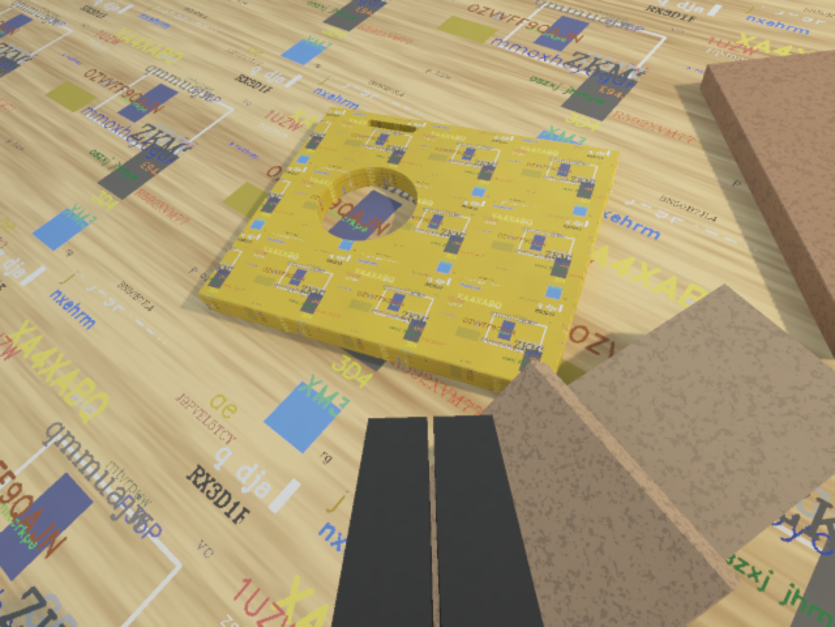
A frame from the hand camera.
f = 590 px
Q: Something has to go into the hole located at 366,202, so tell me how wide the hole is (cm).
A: 5.3
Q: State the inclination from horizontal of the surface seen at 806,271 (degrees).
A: 90
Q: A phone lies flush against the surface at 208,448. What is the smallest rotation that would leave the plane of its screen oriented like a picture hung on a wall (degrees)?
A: 90
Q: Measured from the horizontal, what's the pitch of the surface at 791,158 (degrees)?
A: 0
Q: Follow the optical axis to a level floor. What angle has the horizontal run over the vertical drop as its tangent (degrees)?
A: 36
